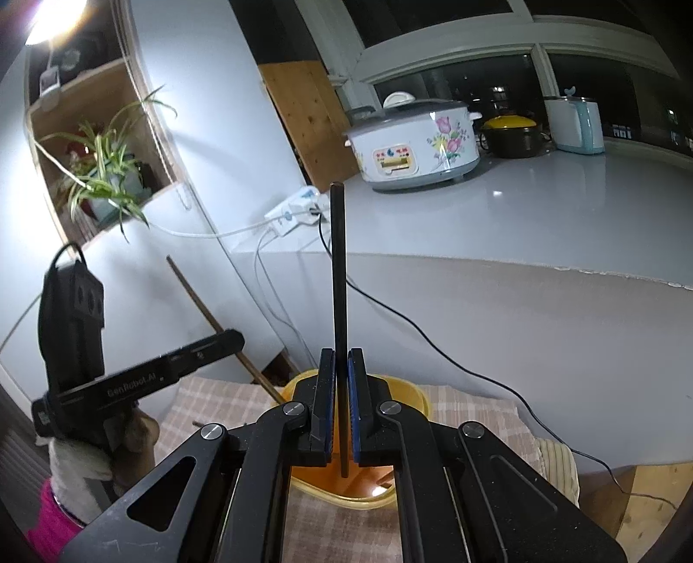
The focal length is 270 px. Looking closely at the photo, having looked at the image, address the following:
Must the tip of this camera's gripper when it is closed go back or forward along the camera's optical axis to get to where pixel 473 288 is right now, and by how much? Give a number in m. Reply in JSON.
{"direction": "forward", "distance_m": 0.120}

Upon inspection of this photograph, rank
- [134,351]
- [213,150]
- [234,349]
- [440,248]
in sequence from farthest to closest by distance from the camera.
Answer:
[213,150] > [134,351] > [440,248] > [234,349]

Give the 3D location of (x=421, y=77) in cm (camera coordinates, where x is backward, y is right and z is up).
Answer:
(-70.3, 28.5, 75.0)

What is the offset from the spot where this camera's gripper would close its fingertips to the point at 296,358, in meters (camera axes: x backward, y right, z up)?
(-0.615, -0.131, -0.169)

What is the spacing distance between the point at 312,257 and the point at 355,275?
0.254ft

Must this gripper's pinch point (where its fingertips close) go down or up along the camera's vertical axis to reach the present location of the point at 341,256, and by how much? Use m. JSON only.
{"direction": "up", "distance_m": 0.047}

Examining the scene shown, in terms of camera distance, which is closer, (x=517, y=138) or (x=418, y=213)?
(x=418, y=213)

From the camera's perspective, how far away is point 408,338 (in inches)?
14.76

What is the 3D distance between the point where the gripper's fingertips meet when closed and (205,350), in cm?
10.1

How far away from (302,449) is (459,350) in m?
0.298

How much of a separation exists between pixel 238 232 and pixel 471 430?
2.023ft

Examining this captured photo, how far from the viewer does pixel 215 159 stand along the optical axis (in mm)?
506

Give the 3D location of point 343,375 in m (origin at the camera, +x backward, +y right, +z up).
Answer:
(-0.112, 0.001, -0.038)

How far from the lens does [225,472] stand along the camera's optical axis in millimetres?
57

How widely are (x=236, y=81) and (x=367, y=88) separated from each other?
1.803ft

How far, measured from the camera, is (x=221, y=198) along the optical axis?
21.18 inches

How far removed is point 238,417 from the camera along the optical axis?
0.397 m

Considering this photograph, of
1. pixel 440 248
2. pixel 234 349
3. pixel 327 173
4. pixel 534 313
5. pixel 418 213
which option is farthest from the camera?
pixel 327 173

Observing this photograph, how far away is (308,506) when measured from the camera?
0.797 ft

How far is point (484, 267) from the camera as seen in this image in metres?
0.228

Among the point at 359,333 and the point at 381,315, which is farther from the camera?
the point at 359,333

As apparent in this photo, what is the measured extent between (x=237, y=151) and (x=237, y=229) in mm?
192

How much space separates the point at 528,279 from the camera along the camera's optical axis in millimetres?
202

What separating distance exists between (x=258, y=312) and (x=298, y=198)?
32.3 centimetres

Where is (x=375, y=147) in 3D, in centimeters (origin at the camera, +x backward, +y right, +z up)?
(-42.3, 5.9, 24.7)

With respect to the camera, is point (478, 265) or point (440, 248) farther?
point (440, 248)

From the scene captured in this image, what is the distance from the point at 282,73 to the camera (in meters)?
0.572
